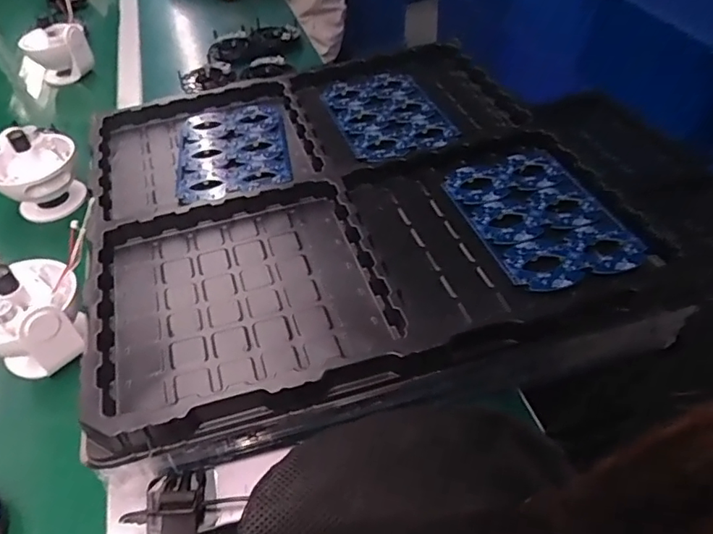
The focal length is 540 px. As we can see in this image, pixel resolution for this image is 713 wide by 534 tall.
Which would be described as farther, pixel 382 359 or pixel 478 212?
pixel 478 212

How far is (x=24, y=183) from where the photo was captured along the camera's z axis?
27.39 inches

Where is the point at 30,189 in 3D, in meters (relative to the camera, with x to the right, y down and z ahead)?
(-0.440, -0.104, 0.708)

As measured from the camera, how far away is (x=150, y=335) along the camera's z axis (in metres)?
0.495

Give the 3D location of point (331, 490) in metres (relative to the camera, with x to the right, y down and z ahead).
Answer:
(-0.019, 0.172, 0.406)

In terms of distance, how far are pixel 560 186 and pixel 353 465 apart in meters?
0.396

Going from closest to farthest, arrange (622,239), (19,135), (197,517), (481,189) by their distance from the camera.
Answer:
(197,517), (622,239), (481,189), (19,135)

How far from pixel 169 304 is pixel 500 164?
0.414 meters

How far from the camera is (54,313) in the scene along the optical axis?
0.516 meters

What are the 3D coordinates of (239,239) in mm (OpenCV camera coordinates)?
(-130, -31, 592)

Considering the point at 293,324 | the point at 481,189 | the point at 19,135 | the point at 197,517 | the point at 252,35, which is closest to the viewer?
the point at 197,517

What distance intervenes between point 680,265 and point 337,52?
1.301 metres

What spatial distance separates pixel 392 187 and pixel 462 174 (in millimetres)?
84

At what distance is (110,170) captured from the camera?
2.230 feet

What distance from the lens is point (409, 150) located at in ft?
2.266

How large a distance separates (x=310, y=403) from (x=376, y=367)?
0.062 meters

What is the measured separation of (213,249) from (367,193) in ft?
0.616

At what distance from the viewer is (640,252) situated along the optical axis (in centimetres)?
54.7

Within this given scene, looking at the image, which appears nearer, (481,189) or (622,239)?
(622,239)

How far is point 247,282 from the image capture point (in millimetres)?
546

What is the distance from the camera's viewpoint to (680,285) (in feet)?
1.673

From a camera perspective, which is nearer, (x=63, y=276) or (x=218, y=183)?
(x=63, y=276)

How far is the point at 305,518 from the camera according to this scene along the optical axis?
388mm
